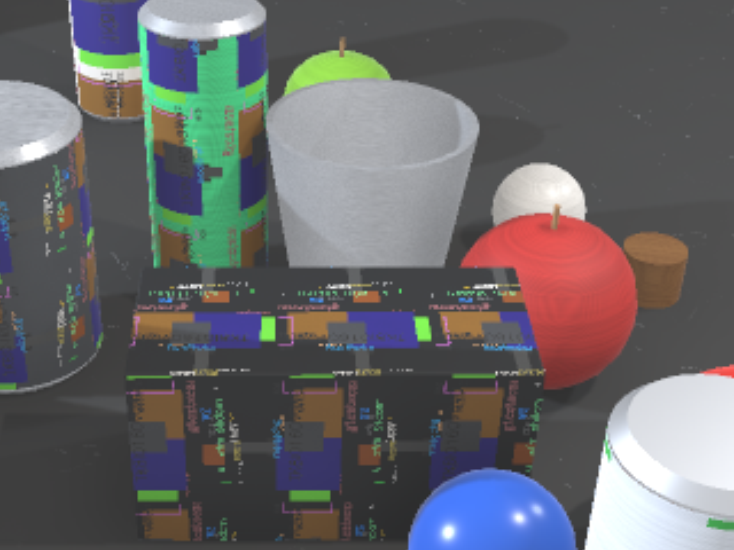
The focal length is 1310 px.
What's the distance to the cylinder at column 657, row 269 from the camera position? Answer: Depth: 23.5 inches.
Depth reading at pixel column 611, row 26? Answer: It's roughly 35.7 inches from the lens.
Pixel column 443, row 308 is how far from the camera? Answer: Estimated at 18.2 inches.
Is it pixel column 294, row 468 or pixel column 402, row 244 that's closer to the camera? Answer: Pixel column 294, row 468 is nearer.
